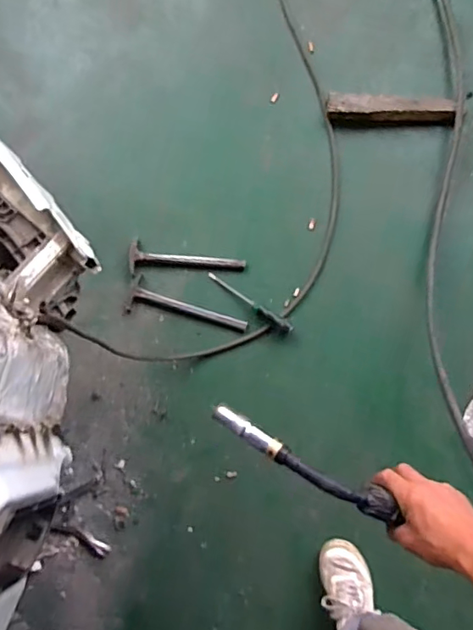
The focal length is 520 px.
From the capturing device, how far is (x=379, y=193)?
1.38 meters

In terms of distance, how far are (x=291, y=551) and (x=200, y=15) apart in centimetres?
155.4

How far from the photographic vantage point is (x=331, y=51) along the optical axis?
1522 millimetres

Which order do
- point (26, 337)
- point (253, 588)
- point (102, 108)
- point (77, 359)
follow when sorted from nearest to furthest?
1. point (26, 337)
2. point (253, 588)
3. point (77, 359)
4. point (102, 108)

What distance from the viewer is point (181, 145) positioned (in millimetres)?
1441

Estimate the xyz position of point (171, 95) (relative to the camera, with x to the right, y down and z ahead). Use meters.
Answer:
(-0.190, -0.651, 1.532)

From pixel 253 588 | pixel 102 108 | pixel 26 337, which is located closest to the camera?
pixel 26 337

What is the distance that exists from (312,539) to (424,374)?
1.572ft

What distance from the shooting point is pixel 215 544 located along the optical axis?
1.26m

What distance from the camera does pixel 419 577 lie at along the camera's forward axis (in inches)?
47.99

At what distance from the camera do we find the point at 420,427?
4.062 feet

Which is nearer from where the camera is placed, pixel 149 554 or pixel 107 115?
pixel 149 554

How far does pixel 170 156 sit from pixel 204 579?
108.5cm

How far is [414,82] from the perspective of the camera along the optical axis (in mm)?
1497

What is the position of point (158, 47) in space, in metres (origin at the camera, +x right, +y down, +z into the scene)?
(-0.237, -0.824, 1.588)

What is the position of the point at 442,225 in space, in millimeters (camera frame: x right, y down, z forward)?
(545, -239, 1355)

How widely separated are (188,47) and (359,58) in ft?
1.71

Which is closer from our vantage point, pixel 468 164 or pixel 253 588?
pixel 253 588

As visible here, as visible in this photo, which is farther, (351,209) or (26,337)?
(351,209)

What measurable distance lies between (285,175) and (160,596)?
3.611 ft

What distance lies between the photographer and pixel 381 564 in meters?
1.25

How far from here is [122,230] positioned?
1.40 meters

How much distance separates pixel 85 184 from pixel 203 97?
0.44 m
